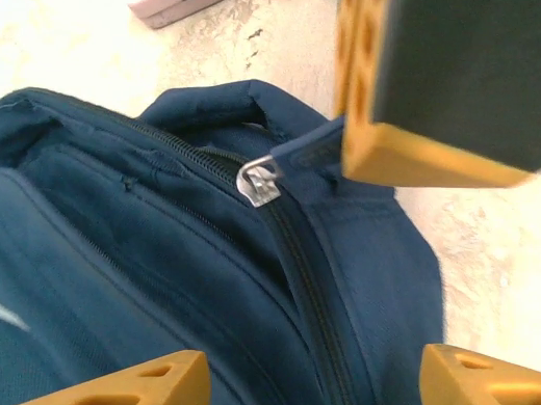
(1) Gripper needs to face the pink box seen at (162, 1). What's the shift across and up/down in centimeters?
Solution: 11.0 to the left, 8.5 up
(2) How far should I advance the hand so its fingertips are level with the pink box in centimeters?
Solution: 26.6
